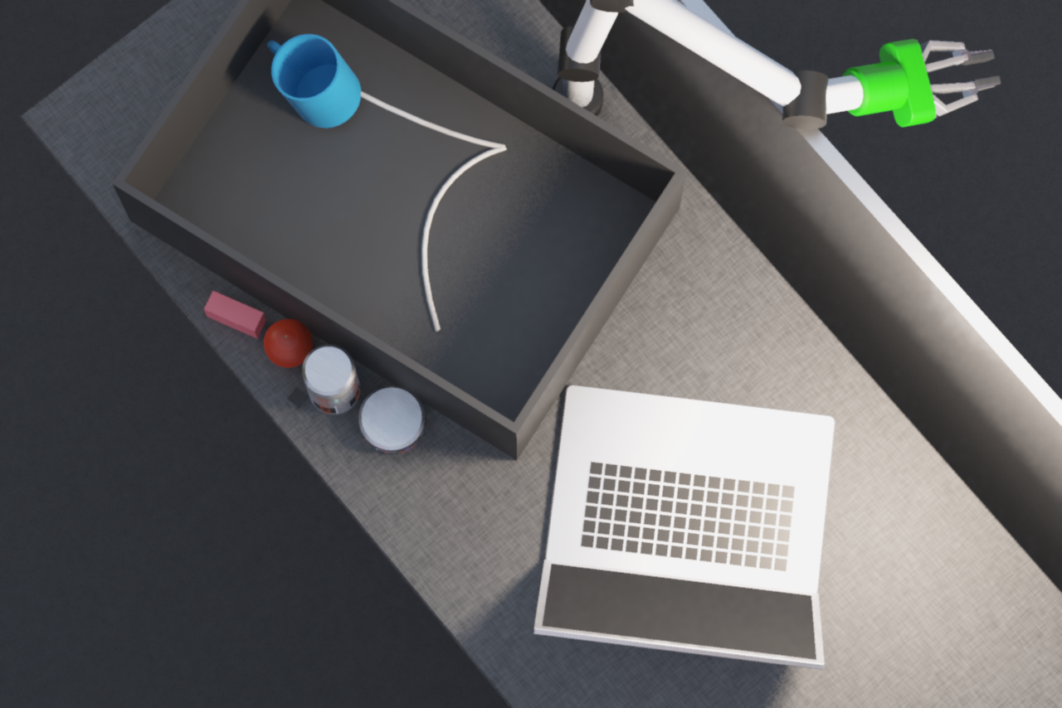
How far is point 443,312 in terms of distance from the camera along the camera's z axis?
3712 mm

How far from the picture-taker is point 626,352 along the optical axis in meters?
3.703

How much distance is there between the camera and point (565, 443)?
3663 millimetres

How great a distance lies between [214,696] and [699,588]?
109.8 cm

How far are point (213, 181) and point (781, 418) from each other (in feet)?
2.642

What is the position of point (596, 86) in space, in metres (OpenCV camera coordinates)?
(0.087, -0.352, 3.750)

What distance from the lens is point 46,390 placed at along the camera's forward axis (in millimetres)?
4516

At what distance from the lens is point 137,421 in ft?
14.778

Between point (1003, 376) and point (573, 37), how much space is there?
2.200 ft

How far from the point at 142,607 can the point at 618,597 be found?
115.0 cm

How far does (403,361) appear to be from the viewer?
11.567ft

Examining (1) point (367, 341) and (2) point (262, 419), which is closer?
(1) point (367, 341)

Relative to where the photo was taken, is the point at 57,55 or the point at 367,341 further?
the point at 57,55

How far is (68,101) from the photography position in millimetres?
3780

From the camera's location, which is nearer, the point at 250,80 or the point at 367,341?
the point at 367,341

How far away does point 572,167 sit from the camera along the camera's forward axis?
12.329 feet

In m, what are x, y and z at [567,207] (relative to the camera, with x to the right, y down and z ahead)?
(0.048, -0.192, 3.745)
